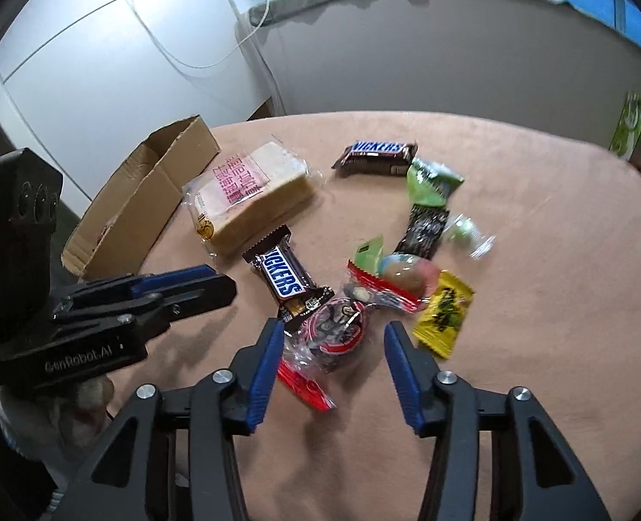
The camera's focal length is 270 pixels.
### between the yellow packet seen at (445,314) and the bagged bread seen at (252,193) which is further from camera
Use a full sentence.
Of the pair the yellow packet seen at (445,314) and the bagged bread seen at (252,193), the one farther out is the bagged bread.

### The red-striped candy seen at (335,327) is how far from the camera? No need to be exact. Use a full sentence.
The camera is separated from the red-striped candy seen at (335,327) by 14 cm.

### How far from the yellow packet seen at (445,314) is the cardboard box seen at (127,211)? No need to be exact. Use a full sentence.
A string stretched from the cardboard box seen at (127,211) to the yellow packet seen at (445,314) would measure 30 cm.

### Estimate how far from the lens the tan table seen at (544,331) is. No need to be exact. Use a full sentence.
The tan table seen at (544,331) has a depth from the camera of 12 cm.

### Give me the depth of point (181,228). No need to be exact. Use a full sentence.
From where the picture was taken, point (181,228) is about 27 cm away.

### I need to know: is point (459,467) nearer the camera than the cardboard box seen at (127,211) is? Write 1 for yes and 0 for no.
1

